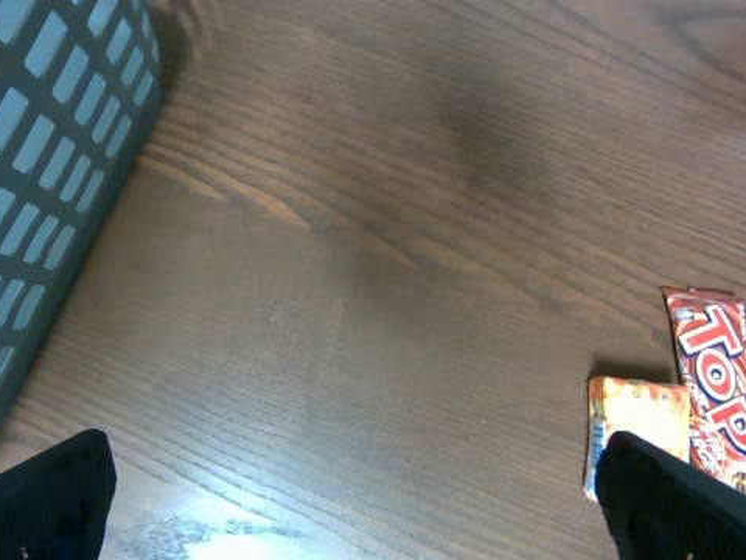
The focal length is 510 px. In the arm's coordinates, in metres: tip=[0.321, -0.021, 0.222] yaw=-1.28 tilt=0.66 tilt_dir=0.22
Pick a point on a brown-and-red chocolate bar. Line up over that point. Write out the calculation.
Brown-and-red chocolate bar: at (704, 310)
Spot straight below the gripper: (330, 406)
Offset right in the picture ≈ 0.251 m
Offset up in the picture ≈ 0.066 m
Picture right, in the arm's axes = (cos(yaw), sin(yaw)) = (cos(-1.28), sin(-1.28)) = (0.287, -0.958)
Picture up, in the arm's axes = (-sin(yaw), cos(yaw)) = (0.958, 0.287)
Move = offset right × picture right + offset up × picture up = 0.251 × (0.287, -0.958) + 0.066 × (0.958, 0.287) = (0.135, -0.222) m
New position = tip + move = (0.321, -0.021) + (0.135, -0.222) = (0.456, -0.243) m
Distance to move = √(0.135² + (-0.222)²) = 0.260 m
Lined up before the move (within 0.02 m)? 0.260 ≥ 0.02, so no
